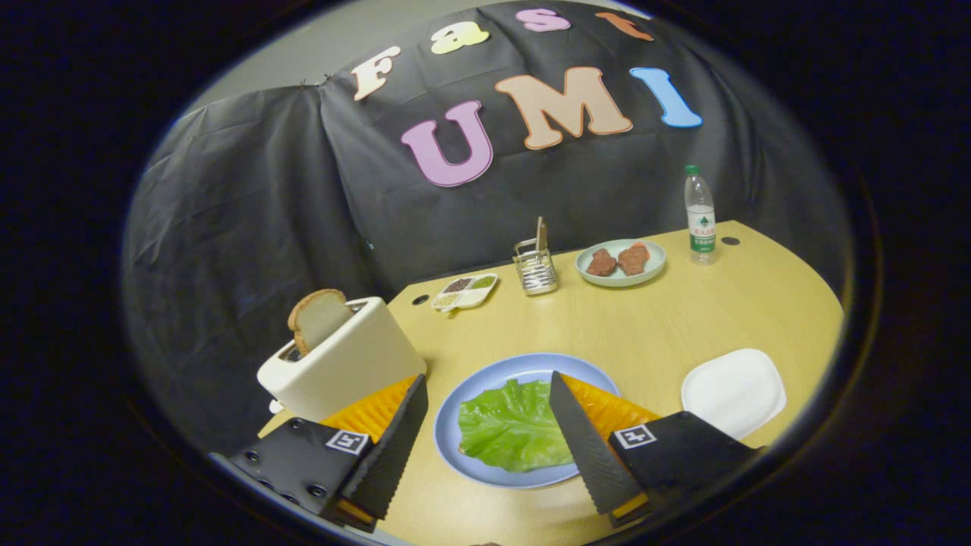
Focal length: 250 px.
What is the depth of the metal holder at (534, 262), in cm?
55.6
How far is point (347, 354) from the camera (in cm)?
24.8
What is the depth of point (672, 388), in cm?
20.3
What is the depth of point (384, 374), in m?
0.296
